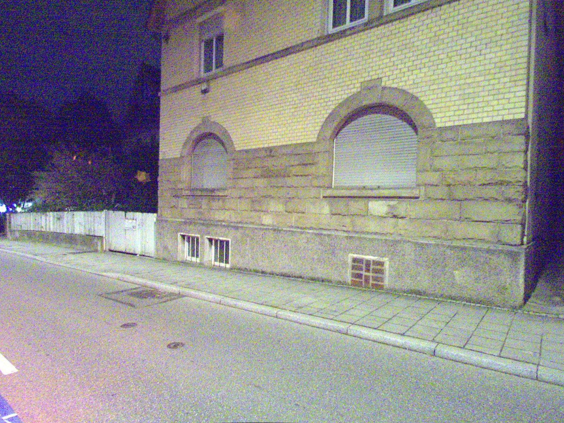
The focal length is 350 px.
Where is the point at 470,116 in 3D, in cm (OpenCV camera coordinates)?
(289, -142, 559)

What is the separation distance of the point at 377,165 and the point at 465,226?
6.06ft

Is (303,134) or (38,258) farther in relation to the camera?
(38,258)

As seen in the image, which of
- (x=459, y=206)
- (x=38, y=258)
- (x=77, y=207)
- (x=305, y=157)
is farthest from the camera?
(x=77, y=207)

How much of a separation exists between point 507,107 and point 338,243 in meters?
3.35

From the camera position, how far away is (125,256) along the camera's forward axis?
11759 mm

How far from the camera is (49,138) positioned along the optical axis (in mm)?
28225

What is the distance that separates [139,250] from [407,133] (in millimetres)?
9114

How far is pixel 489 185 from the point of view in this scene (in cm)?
539

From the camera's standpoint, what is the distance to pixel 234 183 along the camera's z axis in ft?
28.4

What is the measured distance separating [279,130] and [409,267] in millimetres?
3880

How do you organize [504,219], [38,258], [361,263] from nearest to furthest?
1. [504,219]
2. [361,263]
3. [38,258]

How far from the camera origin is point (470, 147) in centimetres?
555

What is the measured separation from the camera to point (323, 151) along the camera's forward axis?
7105 millimetres

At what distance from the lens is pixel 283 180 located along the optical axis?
25.3ft

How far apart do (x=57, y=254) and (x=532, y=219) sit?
547 inches

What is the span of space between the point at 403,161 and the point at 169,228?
6853 mm

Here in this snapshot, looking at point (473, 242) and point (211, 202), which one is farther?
point (211, 202)

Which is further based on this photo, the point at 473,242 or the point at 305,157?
the point at 305,157

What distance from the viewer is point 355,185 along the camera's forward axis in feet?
22.7

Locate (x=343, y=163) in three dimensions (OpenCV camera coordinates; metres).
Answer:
(1.22, -0.94, 7.09)

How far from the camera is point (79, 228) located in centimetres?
1429

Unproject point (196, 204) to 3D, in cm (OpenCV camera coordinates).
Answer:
(-236, -17, 954)
